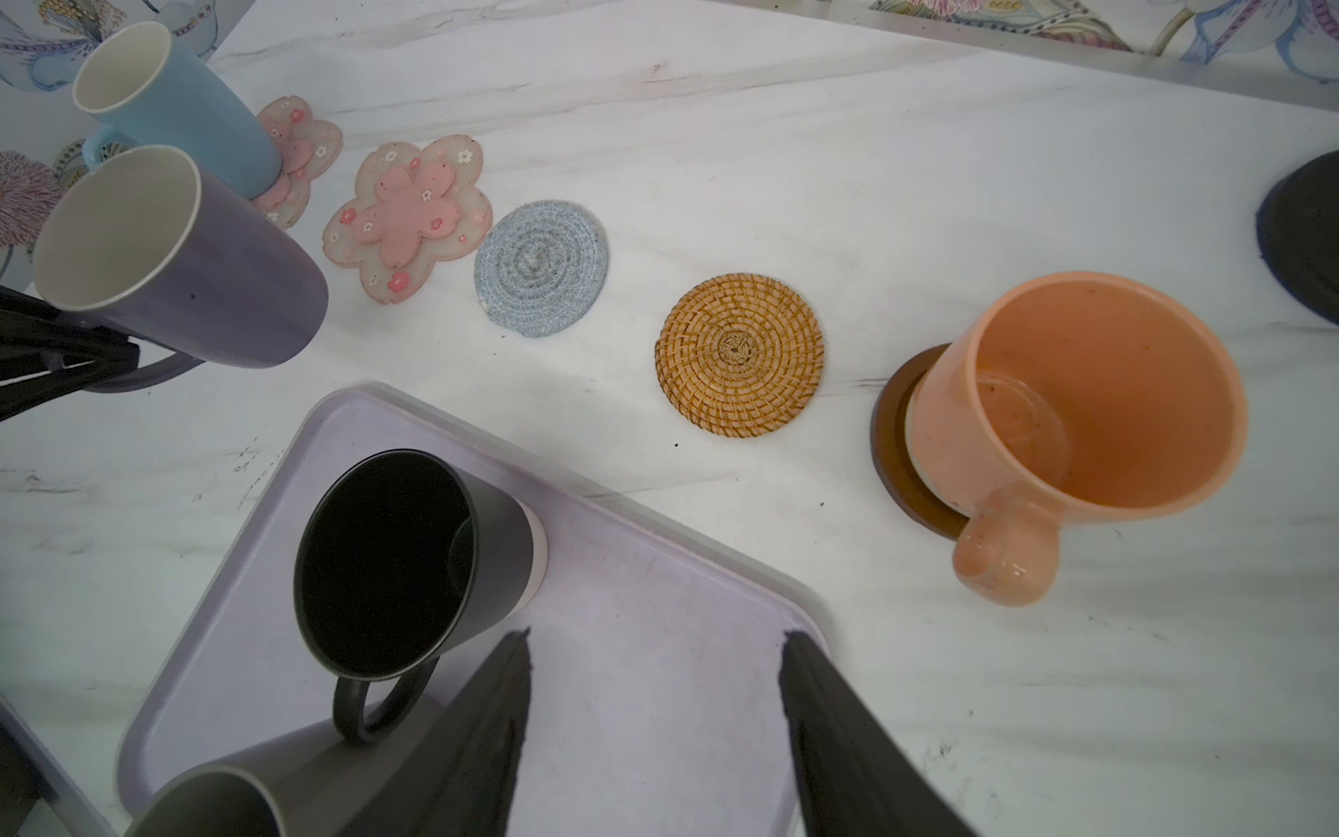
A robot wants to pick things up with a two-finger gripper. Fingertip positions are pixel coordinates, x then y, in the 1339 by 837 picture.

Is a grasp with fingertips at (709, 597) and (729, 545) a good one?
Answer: Yes

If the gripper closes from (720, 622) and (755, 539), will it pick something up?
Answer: Yes

